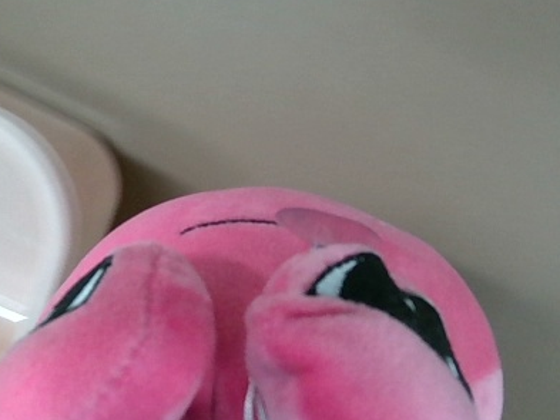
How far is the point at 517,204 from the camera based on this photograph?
15.77 inches

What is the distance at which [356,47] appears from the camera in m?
0.389

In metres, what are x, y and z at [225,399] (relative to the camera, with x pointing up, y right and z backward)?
(-0.047, -0.013, -0.134)

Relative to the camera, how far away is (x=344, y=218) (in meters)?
0.210

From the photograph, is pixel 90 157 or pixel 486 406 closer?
pixel 486 406

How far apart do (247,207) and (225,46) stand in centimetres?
23.9

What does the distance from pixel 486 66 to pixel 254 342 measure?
332 millimetres

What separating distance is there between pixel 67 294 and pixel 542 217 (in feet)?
1.205

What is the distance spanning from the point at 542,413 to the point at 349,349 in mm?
410

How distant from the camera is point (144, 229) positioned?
190 mm

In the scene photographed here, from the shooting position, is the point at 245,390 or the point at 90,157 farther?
the point at 90,157

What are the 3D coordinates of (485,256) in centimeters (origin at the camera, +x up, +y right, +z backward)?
(-3.6, 15.4, -41.2)

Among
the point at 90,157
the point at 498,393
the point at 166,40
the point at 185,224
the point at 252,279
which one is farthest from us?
the point at 166,40

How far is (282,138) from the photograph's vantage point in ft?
1.342

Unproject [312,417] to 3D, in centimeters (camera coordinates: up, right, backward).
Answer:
(-3.8, 0.6, -9.9)

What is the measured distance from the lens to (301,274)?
12.8cm

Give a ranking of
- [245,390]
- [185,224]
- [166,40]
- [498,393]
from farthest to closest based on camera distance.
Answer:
[166,40] > [498,393] > [185,224] > [245,390]

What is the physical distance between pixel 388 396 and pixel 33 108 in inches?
15.26

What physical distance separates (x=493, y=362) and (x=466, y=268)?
0.212 m

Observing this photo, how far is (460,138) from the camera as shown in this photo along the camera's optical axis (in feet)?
1.296

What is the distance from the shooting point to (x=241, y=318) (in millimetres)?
151

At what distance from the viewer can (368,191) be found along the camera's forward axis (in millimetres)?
411

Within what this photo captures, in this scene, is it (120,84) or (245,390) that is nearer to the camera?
(245,390)
